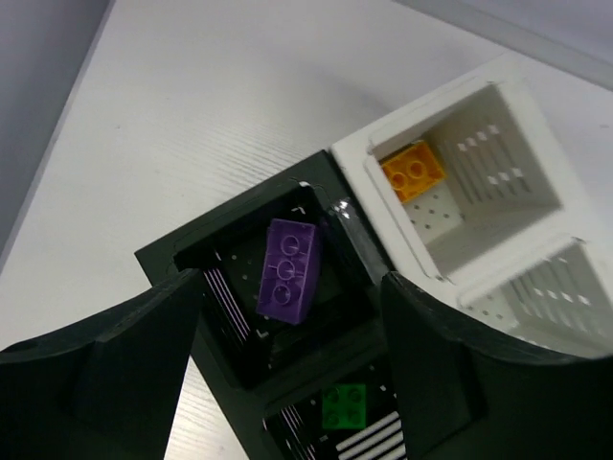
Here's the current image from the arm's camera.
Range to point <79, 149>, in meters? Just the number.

0.307

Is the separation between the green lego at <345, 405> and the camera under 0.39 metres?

Yep.

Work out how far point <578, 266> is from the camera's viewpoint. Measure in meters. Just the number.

0.196

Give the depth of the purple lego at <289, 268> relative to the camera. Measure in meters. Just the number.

0.250

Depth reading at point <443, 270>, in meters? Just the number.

0.193

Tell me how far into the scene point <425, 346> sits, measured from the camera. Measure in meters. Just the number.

0.094

